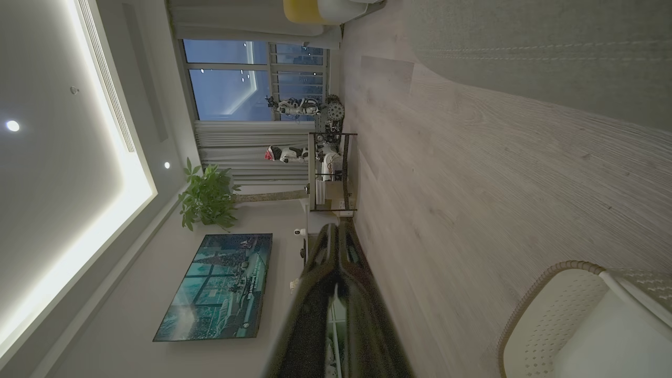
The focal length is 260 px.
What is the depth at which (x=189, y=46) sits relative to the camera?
3.423m

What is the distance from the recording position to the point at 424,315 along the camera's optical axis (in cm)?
114.8

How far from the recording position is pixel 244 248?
2567mm

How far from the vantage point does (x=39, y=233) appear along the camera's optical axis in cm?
207.2

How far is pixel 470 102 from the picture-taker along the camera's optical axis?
76.4 centimetres

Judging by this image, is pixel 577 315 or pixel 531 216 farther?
pixel 531 216

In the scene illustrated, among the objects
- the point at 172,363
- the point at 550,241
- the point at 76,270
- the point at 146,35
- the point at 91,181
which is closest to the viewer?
the point at 550,241

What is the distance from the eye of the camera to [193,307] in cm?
201.3

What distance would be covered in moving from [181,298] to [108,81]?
2.465m

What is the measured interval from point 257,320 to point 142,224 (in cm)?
199.4

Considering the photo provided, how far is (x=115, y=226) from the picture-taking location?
8.746 ft

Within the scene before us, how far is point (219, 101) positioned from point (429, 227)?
3663mm

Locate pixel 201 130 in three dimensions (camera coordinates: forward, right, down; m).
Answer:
(3.680, -1.882, -0.841)

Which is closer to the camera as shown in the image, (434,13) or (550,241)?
(434,13)

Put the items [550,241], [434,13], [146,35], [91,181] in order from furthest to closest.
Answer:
[146,35] > [91,181] > [550,241] > [434,13]

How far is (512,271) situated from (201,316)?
209.2 cm

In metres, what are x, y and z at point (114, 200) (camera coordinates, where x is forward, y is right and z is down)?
(2.860, -2.450, 0.115)

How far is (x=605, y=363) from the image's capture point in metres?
0.367

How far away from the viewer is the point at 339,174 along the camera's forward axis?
2.892m

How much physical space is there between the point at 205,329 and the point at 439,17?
7.326 ft

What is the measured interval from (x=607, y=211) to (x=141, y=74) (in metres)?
4.345

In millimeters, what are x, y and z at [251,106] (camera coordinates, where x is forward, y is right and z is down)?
(3785, -1208, -1214)

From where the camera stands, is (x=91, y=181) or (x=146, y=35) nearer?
(x=91, y=181)
